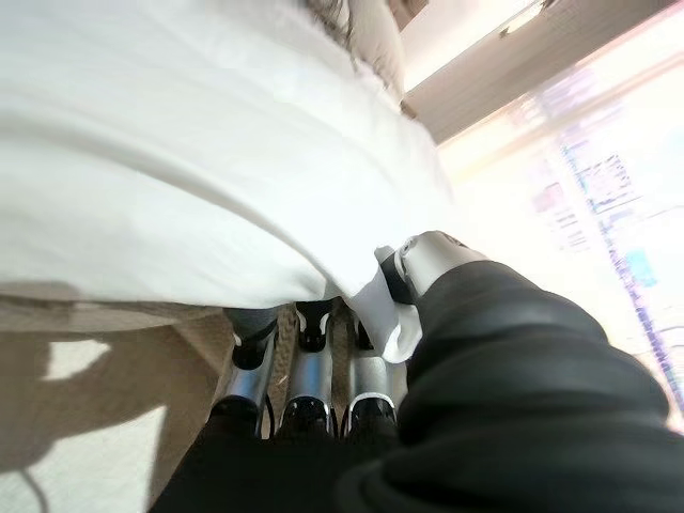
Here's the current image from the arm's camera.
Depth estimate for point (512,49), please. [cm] 230.5
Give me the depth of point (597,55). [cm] 213.6
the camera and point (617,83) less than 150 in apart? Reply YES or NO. YES
